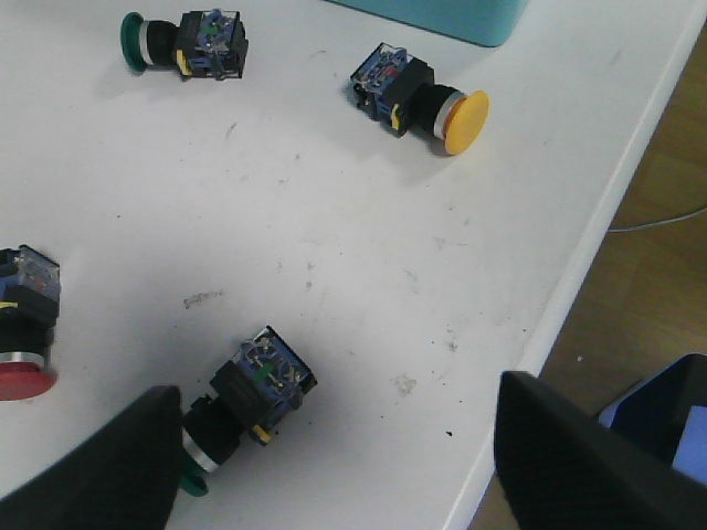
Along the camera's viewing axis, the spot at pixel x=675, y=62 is 332 millimeters out.
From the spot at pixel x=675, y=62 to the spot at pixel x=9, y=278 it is 402 millimeters.
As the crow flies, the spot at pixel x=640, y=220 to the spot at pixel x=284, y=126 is 962 millimeters.
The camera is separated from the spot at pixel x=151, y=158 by 353 millimeters.
